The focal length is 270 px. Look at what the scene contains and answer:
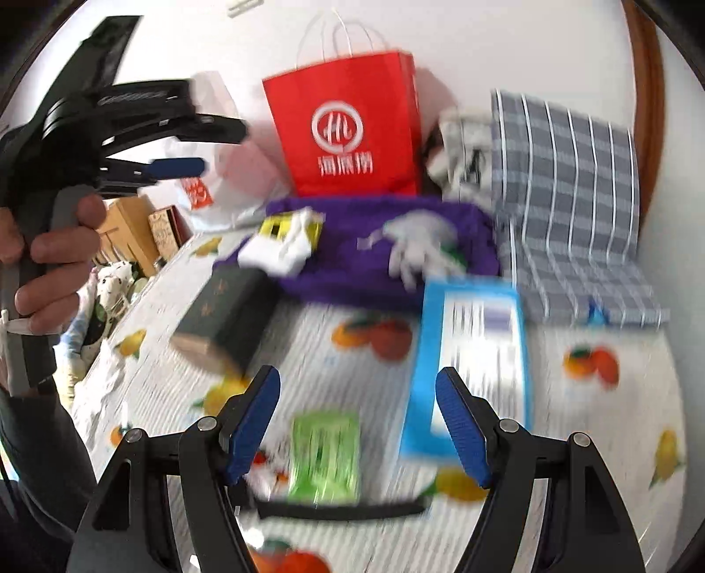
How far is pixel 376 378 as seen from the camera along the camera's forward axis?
0.809ft

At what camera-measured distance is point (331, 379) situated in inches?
9.96

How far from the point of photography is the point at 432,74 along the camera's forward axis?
0.346 meters

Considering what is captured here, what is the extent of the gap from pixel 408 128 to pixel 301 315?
0.307 m

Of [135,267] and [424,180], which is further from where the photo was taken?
[135,267]

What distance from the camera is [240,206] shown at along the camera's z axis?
0.452 meters

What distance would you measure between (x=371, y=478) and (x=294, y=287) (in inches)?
8.51

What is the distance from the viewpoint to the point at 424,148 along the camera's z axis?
41.6 centimetres

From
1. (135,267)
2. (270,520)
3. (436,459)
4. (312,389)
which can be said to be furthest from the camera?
(135,267)

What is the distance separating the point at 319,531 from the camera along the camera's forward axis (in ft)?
0.505

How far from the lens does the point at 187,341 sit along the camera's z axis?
0.231 meters

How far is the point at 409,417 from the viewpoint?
162 mm

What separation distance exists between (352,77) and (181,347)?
416 mm

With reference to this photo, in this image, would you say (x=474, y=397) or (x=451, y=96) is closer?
(x=474, y=397)

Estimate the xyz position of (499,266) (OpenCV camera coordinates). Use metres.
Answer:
(0.160, -0.038, 0.277)

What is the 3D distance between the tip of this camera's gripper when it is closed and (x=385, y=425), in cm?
11.2

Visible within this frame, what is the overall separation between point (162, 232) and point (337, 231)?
0.750 metres

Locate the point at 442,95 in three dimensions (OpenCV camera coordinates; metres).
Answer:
(0.153, -0.370, 0.372)

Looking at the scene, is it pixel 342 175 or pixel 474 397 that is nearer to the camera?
pixel 474 397

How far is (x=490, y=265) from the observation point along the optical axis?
0.279 meters

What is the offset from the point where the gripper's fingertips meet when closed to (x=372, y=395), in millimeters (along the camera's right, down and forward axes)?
(12, 50, 106)

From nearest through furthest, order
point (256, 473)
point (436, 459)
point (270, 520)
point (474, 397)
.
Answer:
point (474, 397) < point (436, 459) < point (270, 520) < point (256, 473)

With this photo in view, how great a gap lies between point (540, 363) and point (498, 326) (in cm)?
8.5

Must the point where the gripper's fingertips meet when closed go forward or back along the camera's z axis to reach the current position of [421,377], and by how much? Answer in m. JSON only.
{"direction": "forward", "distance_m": 0.051}

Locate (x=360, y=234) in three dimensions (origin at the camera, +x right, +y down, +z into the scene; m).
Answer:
(0.004, -0.100, 0.406)

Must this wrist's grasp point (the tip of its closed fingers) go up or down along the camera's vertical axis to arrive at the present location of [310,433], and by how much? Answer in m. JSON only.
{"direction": "down", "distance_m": 0.067}

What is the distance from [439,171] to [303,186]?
245mm
